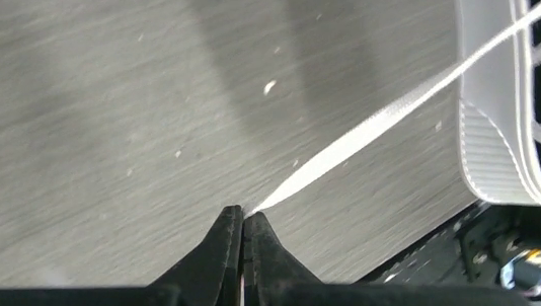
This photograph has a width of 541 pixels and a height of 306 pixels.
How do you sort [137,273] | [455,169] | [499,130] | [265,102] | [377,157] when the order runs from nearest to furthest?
[499,130], [137,273], [265,102], [377,157], [455,169]

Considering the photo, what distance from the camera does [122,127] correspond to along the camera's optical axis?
274mm

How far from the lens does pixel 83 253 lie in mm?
273

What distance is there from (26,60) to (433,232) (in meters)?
0.382

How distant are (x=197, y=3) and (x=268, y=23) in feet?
0.182

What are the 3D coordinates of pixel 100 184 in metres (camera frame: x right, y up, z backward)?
(-0.108, -0.020, -0.273)

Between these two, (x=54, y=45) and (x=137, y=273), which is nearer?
(x=54, y=45)

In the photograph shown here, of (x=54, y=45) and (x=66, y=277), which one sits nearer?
(x=54, y=45)

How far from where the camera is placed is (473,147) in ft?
0.709

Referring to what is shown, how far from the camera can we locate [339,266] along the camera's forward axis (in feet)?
1.255

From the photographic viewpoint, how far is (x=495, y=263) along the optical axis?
18.93 inches

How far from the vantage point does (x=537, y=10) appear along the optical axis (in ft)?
0.558

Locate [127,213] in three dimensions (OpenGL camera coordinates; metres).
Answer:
(-0.095, -0.040, -0.283)

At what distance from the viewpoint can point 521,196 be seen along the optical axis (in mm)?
214

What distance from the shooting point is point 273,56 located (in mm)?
321

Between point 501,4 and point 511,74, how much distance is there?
0.029 m

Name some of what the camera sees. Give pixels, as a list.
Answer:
- white lace [426,90]

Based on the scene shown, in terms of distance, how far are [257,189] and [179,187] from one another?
6.2cm
